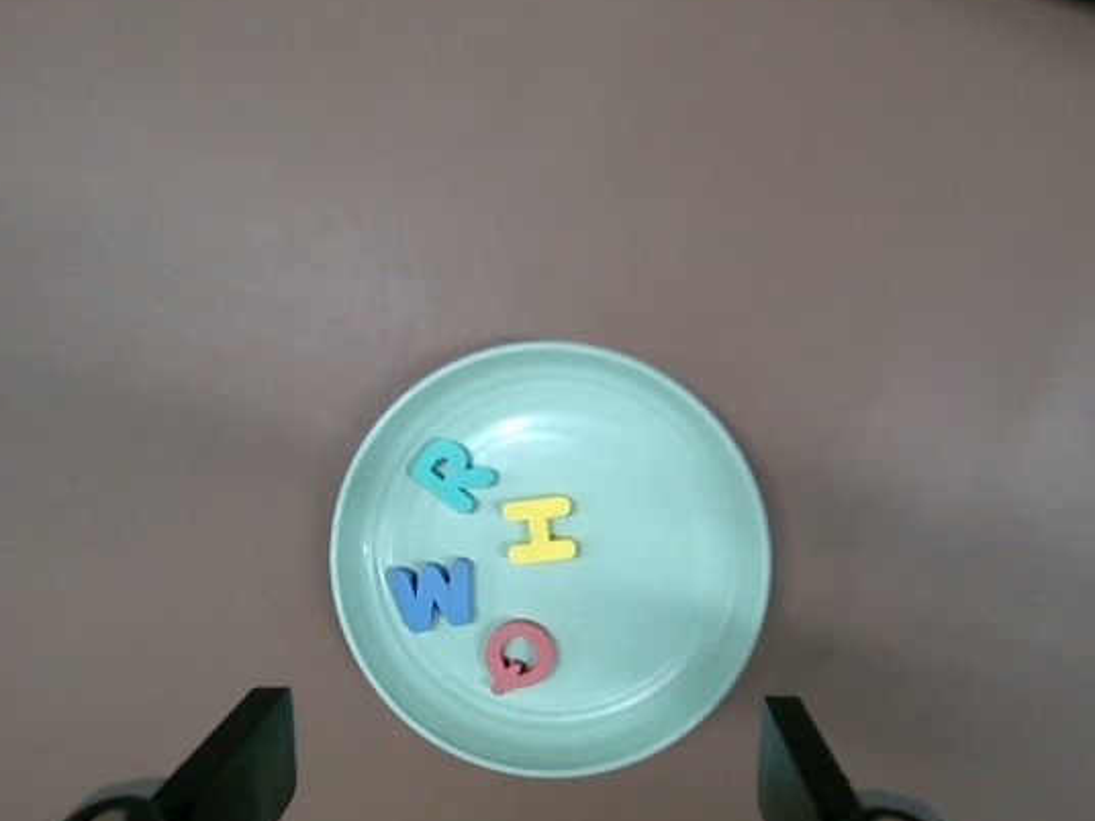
To get to the mint green plate at (656, 611), must the blue letter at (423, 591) move right or left in the picture?
A) right B) left
A
With fingers that open to 0.32m, is the mint green plate at (656, 611) narrow enough for the gripper to close around it?
A) Yes B) No
A
